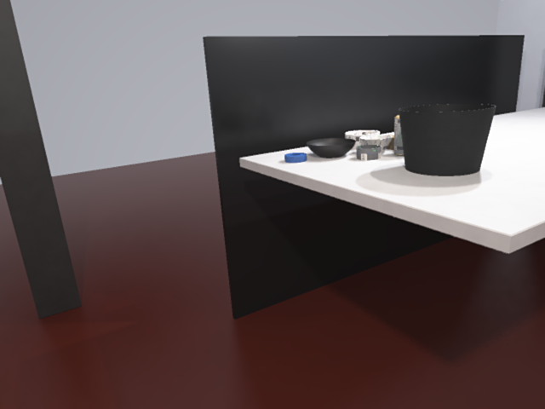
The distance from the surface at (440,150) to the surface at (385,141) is 29.9 cm.
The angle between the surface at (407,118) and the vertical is 8°.
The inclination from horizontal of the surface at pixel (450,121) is 83°.
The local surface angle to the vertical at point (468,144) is 8°.
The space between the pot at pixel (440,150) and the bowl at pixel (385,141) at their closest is 13.2 cm.
